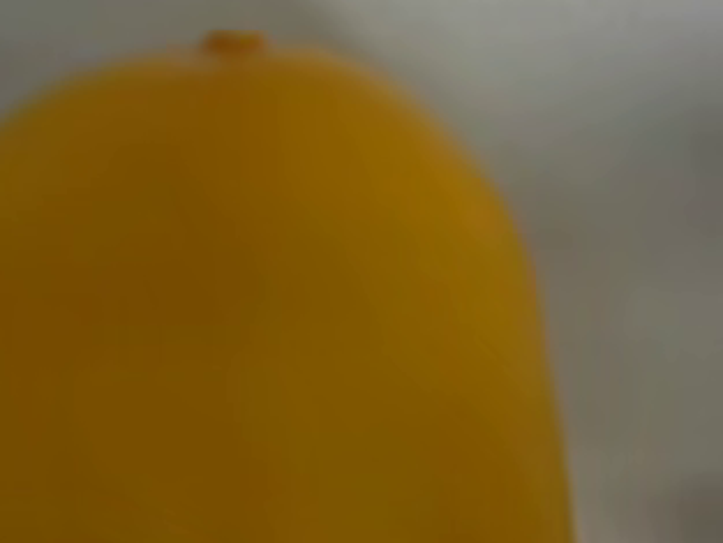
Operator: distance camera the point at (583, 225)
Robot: 5.2 in
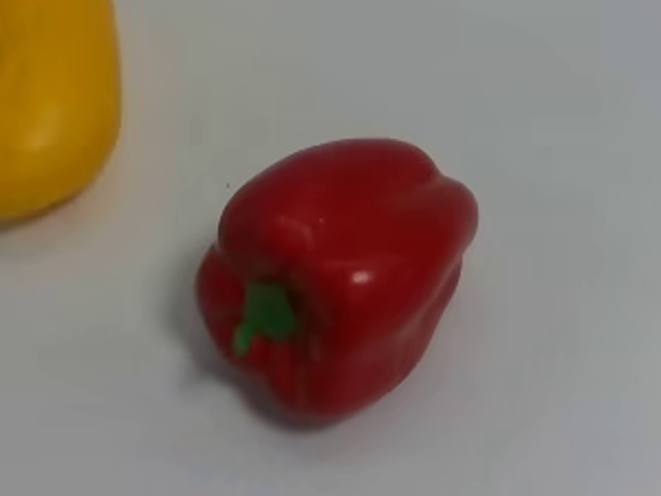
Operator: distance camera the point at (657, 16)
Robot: 21.1 in
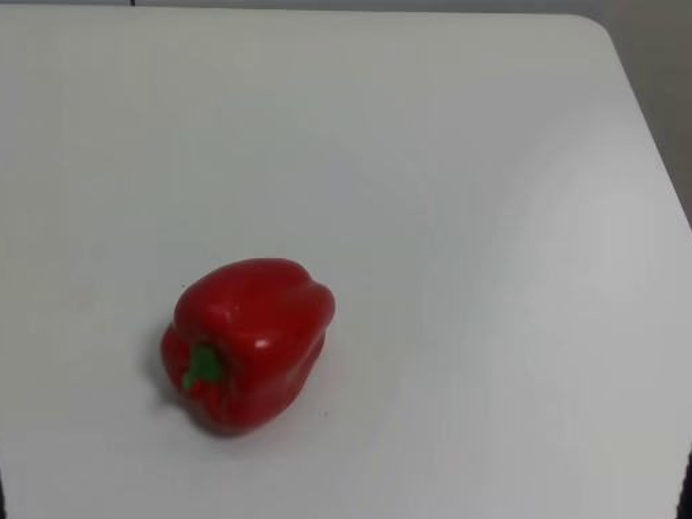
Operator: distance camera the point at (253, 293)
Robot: 15.5 in
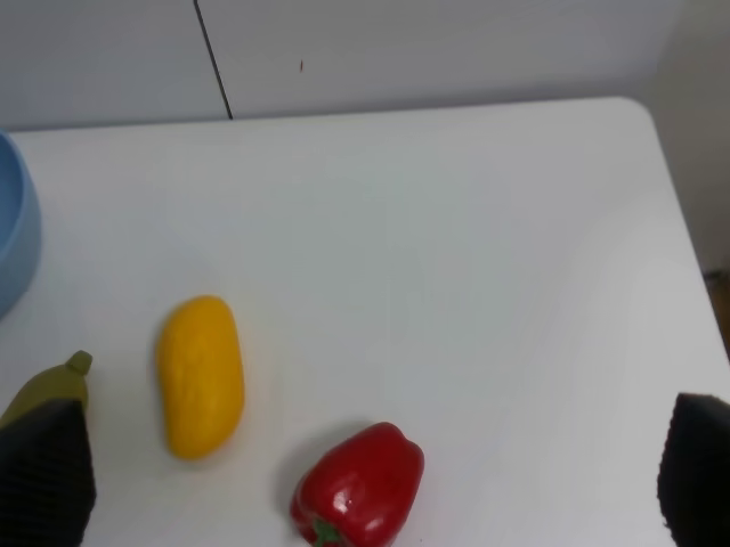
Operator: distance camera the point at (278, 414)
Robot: 20.3 in
